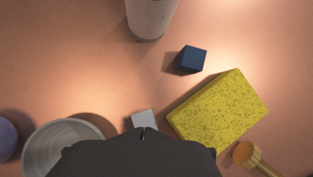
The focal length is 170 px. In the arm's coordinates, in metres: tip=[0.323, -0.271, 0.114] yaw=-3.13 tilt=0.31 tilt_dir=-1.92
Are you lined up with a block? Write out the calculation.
Block: pixel (191, 60)
Going straight down, the gripper lands at: (142, 120)
Offset right in the picture ~ 0.063 m
Offset up in the picture ~ 0.082 m
Picture right, in the arm's axes = (cos(yaw), sin(yaw)) = (cos(-3.13), sin(-3.13)) = (-1.000, -0.012)
Picture up, in the arm's axes = (-sin(yaw), cos(yaw)) = (0.012, -1.000)
Move = offset right * picture right + offset up * picture up = 0.063 * (-1.000, -0.012) + 0.082 * (0.012, -1.000) = (-0.062, -0.083) m
Goal = tip + move = (0.323, -0.271) + (-0.062, -0.083) = (0.261, -0.354) m
Length of the move = sqrt((-0.062)**2 + (-0.083)**2) = 0.104 m
Lined up (within 0.02 m)? 0.104 >= 0.02, so no
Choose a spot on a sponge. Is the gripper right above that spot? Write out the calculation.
Sponge: pixel (218, 111)
Going straight down, the gripper lands at: (142, 120)
Offset right in the picture ~ 0.095 m
Offset up in the picture ~ 0.015 m
Picture right, in the arm's axes = (cos(yaw), sin(yaw)) = (cos(-3.13), sin(-3.13)) = (-1.000, -0.012)
Picture up, in the arm's axes = (-sin(yaw), cos(yaw)) = (0.012, -1.000)
Move = offset right * picture right + offset up * picture up = 0.095 * (-1.000, -0.012) + 0.015 * (0.012, -1.000) = (-0.095, -0.016) m
Goal = tip + move = (0.323, -0.271) + (-0.095, -0.016) = (0.228, -0.287) m
Length of the move = sqrt((-0.095)**2 + (-0.016)**2) = 0.096 m
Lined up (within 0.02 m)? 0.096 >= 0.02, so no
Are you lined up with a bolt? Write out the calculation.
Bolt: pixel (251, 158)
Going straight down, the gripper lands at: (142, 120)
Offset right in the picture ~ 0.141 m
Offset up in the picture ~ -0.047 m
Picture right, in the arm's axes = (cos(yaw), sin(yaw)) = (cos(-3.13), sin(-3.13)) = (-1.000, -0.012)
Picture up, in the arm's axes = (-sin(yaw), cos(yaw)) = (0.012, -1.000)
Move = offset right * picture right + offset up * picture up = 0.141 * (-1.000, -0.012) + (-0.047) * (0.012, -1.000) = (-0.142, 0.045) m
Goal = tip + move = (0.323, -0.271) + (-0.142, 0.045) = (0.181, -0.226) m
Length of the move = sqrt((-0.142)**2 + 0.045**2) = 0.149 m
Lined up (within 0.02 m)? 0.149 >= 0.02, so no
